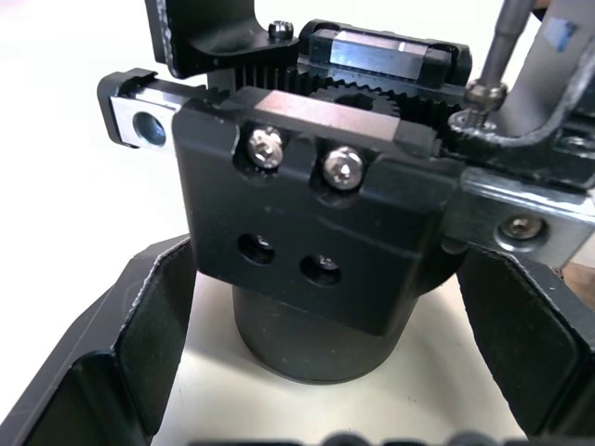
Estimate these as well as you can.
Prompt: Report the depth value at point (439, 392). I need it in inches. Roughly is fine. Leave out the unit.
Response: 4

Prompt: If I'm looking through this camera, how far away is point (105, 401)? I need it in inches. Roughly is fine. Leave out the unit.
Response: 2

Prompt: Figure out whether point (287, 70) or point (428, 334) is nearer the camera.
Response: point (287, 70)

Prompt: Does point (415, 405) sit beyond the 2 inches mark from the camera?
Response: Yes

